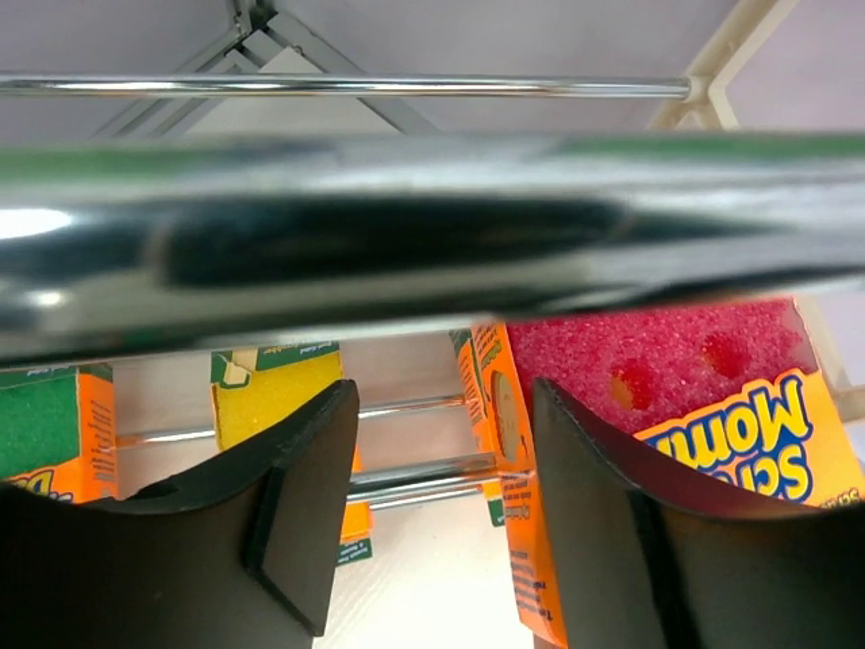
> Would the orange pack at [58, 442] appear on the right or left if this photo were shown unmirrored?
left
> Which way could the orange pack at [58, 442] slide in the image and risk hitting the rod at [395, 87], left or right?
right
